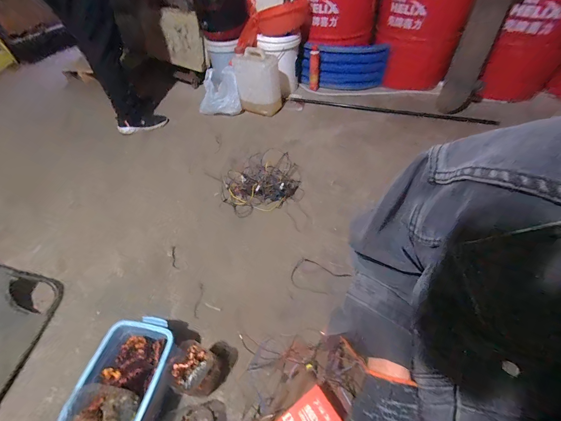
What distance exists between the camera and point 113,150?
151.2 cm

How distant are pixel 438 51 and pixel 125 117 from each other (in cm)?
198.8

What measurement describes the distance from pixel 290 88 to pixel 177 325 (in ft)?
4.988

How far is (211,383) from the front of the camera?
65.9 cm

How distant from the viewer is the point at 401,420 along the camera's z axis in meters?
0.262

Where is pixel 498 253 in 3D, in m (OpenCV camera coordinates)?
(0.151, 0.030, 0.173)

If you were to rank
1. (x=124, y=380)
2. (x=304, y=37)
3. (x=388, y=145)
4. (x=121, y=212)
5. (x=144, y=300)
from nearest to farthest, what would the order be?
(x=124, y=380)
(x=144, y=300)
(x=121, y=212)
(x=388, y=145)
(x=304, y=37)

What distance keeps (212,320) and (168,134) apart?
124.3 centimetres

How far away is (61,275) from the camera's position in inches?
39.50

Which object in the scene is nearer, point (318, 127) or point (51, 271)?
point (51, 271)

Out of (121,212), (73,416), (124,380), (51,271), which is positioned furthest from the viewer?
(121,212)

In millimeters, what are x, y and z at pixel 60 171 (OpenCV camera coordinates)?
(-1186, -212, 1346)

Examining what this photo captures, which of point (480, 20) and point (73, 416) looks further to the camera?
point (480, 20)

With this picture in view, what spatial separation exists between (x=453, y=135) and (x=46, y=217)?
2.077 meters

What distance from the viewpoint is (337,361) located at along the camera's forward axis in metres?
0.442

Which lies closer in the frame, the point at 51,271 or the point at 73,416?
the point at 73,416

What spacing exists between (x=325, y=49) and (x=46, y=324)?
6.504 feet

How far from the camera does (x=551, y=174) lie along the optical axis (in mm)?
153

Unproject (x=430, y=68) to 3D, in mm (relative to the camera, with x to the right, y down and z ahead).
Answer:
(1033, -982, 1722)

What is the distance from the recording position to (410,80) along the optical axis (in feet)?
6.098

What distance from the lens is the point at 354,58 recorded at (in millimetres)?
1669

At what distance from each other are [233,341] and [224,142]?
3.895 ft

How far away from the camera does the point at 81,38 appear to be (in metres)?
1.186
